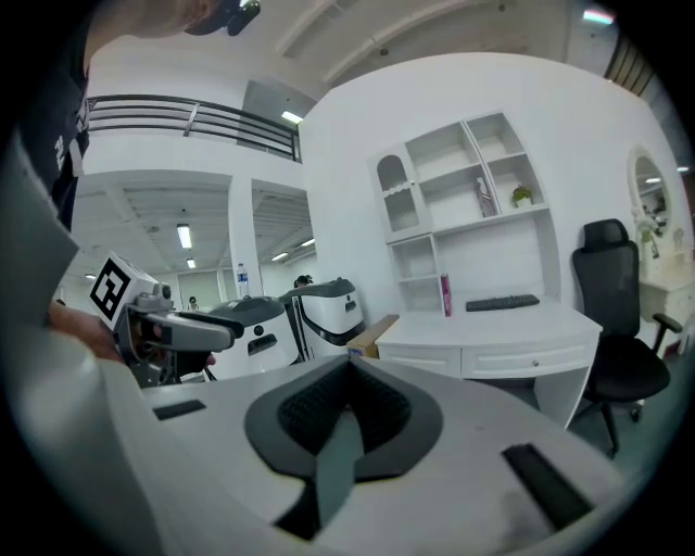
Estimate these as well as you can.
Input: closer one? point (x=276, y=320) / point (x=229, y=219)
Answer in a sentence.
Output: It's point (x=276, y=320).
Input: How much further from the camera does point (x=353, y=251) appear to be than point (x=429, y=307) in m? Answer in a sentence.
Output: Point (x=353, y=251) is farther by 0.56 m.
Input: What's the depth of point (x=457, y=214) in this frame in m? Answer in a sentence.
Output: It's roughly 1.01 m from the lens.
